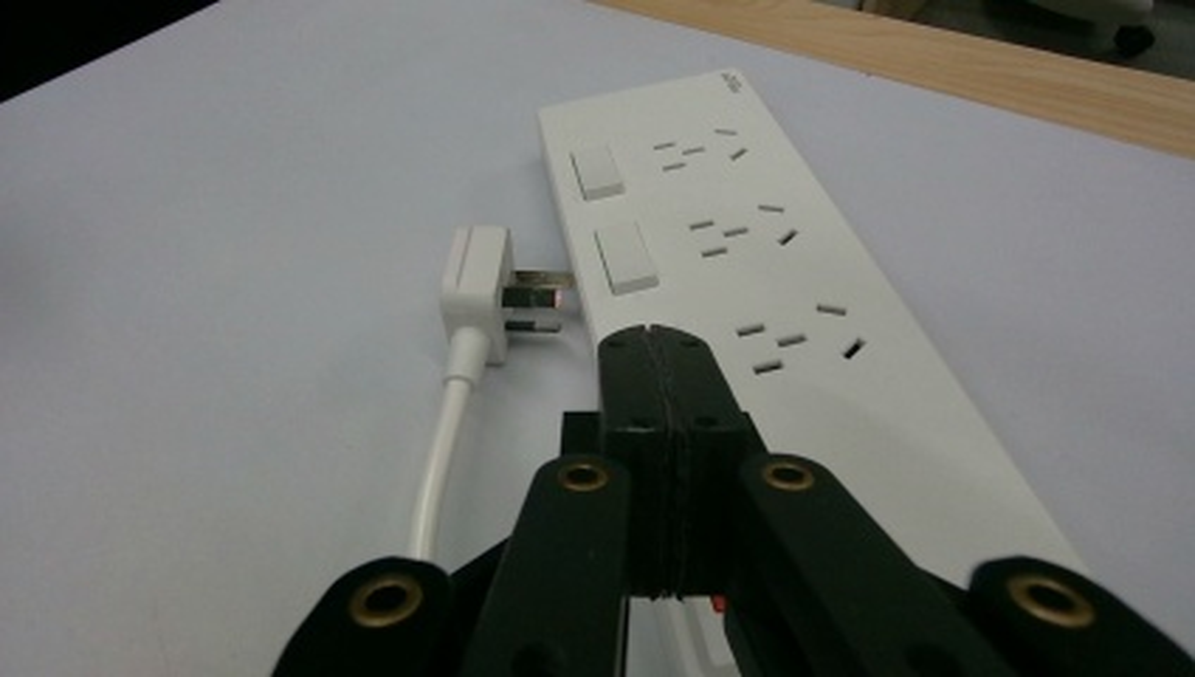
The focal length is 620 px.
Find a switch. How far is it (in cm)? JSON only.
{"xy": [632, 275], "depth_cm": 18.2}
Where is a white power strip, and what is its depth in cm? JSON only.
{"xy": [714, 246], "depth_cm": 18.9}
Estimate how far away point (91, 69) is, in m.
0.381
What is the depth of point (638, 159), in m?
0.221
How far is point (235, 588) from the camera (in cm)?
16.5
